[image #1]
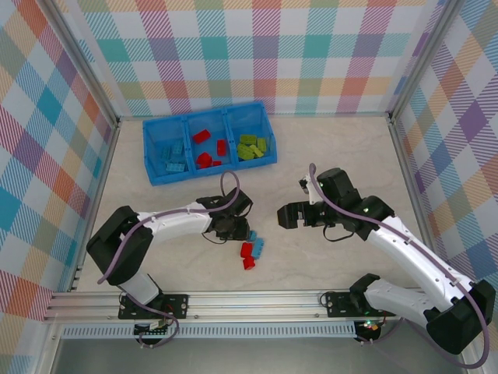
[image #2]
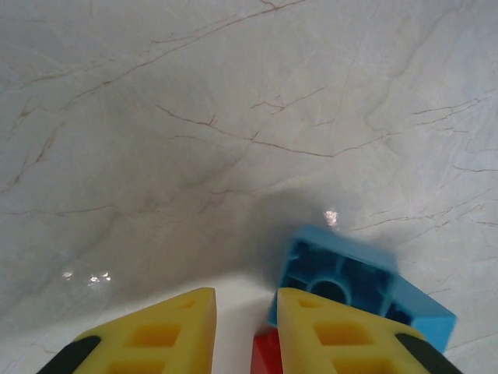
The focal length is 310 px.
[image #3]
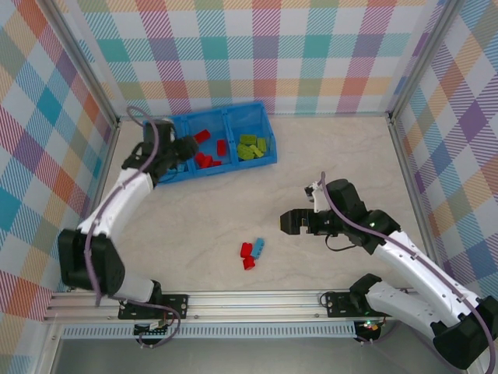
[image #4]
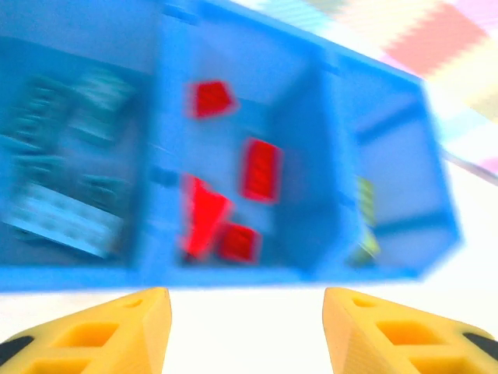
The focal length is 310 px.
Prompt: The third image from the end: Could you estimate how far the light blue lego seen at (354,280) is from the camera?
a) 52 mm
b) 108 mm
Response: b) 108 mm

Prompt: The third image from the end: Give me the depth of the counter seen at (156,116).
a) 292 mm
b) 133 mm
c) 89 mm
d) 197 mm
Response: c) 89 mm

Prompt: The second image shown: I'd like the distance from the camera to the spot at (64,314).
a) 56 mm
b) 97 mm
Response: b) 97 mm

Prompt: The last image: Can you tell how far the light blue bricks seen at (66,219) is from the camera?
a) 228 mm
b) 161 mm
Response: a) 228 mm

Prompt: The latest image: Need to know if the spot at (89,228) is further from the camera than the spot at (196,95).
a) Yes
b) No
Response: b) No

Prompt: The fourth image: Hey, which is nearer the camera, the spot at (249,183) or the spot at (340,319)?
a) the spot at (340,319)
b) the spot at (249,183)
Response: a) the spot at (340,319)

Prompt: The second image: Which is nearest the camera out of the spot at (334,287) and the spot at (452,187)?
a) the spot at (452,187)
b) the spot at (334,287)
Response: b) the spot at (334,287)

